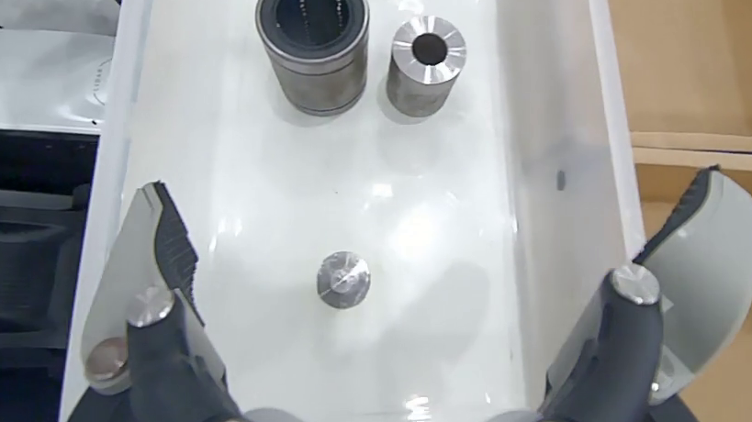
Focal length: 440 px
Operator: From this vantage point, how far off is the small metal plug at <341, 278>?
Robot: 189 millimeters.
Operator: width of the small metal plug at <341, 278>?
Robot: Approximately 23 millimeters.
